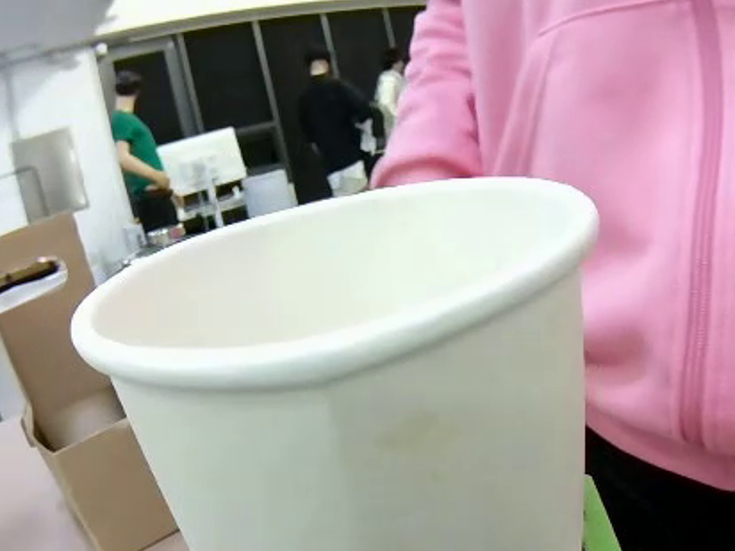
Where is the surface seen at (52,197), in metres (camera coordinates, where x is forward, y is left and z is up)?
(5.507, 2.888, 0.775)

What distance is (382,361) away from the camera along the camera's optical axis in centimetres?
6.5

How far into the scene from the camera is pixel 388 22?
664.3 centimetres

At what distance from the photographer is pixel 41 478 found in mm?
533

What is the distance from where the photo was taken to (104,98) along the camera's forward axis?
5.676 m

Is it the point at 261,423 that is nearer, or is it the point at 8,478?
the point at 261,423

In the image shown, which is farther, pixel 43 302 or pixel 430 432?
pixel 43 302

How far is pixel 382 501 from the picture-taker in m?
0.072

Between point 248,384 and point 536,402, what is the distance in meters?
0.035

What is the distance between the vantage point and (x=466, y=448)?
0.072 meters

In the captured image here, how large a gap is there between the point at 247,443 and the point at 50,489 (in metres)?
0.542

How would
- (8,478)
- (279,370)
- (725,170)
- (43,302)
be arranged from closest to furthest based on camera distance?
(279,370) → (725,170) → (43,302) → (8,478)

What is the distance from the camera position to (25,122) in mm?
5327

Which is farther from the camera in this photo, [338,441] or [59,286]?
[59,286]

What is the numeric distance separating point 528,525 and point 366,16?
23.062 feet

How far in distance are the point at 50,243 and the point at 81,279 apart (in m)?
0.036

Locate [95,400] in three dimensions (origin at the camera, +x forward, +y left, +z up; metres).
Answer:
(0.467, 0.211, -0.093)

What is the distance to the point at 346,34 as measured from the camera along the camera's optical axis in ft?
21.179

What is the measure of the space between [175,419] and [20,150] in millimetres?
6238

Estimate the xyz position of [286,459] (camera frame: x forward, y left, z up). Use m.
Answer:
(0.070, 0.009, -0.020)

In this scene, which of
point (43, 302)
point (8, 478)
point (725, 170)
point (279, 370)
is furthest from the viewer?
point (8, 478)

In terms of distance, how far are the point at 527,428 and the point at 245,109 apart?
21.107ft

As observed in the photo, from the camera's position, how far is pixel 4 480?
0.543 meters
